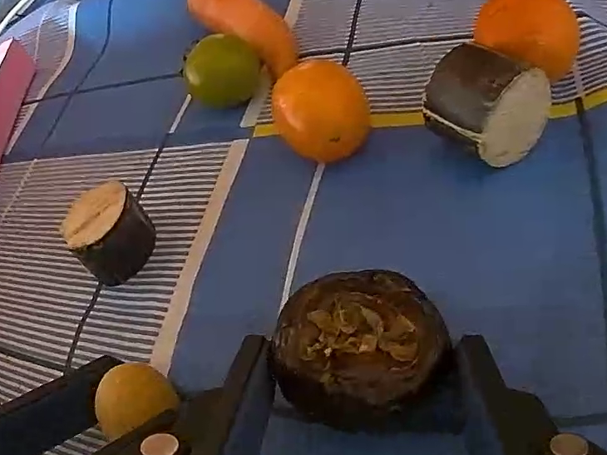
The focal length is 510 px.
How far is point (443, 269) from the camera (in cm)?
14.4
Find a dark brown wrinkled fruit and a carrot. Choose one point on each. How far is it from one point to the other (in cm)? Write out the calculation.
Dark brown wrinkled fruit: pixel (362, 345), depth ≈ 10.7 cm
Carrot: pixel (218, 0), depth ≈ 23.6 cm
Difference across the image ≈ 15.4 cm
Depth difference = 23.6 - 10.7 = 12.9 cm
Total distance = √(difference across the image² + depth difference²) = √(15.4² + 12.9²) = 20.1 cm
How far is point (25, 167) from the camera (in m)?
0.239
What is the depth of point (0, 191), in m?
0.232
